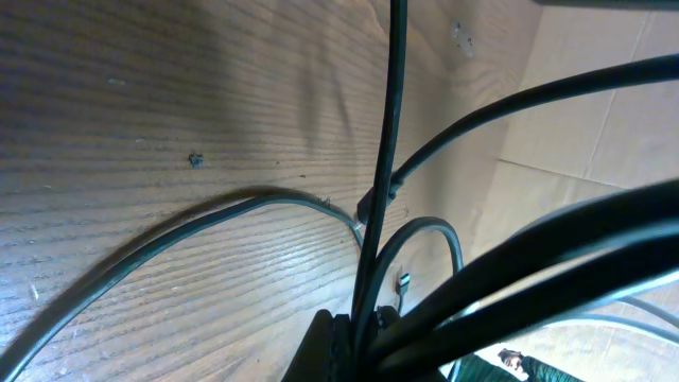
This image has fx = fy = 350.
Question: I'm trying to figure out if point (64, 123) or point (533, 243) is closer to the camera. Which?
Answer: point (533, 243)

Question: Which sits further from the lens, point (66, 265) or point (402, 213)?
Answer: point (402, 213)

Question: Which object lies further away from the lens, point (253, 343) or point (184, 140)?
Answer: point (253, 343)

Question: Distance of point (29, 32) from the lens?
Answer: 78 millimetres

